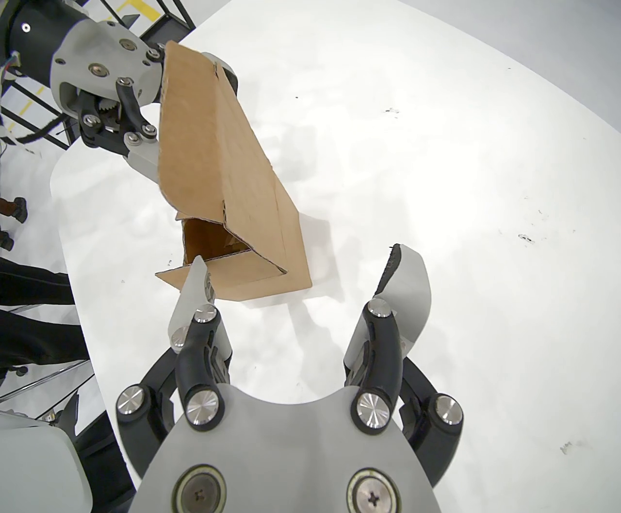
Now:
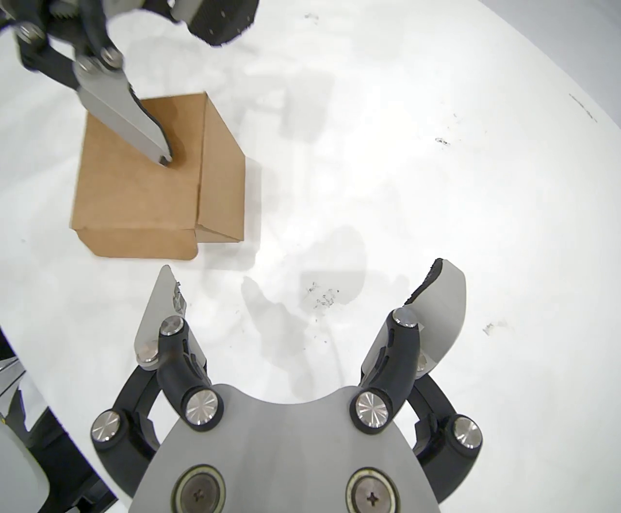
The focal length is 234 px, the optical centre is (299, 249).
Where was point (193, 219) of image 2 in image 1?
moved
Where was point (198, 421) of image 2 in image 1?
on the gripper
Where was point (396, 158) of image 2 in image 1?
[473, 251]
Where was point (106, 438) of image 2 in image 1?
on the gripper
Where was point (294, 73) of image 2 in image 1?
[375, 162]
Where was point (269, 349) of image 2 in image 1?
hidden
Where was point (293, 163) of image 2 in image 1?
[367, 246]
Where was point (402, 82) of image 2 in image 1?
[483, 175]
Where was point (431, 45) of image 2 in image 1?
[514, 138]
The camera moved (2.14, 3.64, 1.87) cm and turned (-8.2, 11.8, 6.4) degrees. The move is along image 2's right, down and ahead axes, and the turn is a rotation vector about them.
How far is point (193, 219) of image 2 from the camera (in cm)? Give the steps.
Same point in image 1: it moved, so can't triangulate
Estimated depth ≈ 12.3 cm
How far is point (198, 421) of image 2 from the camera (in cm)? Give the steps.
Same point in image 1: it moves with the camera, so can't triangulate
Estimated depth ≈ 5.5 cm
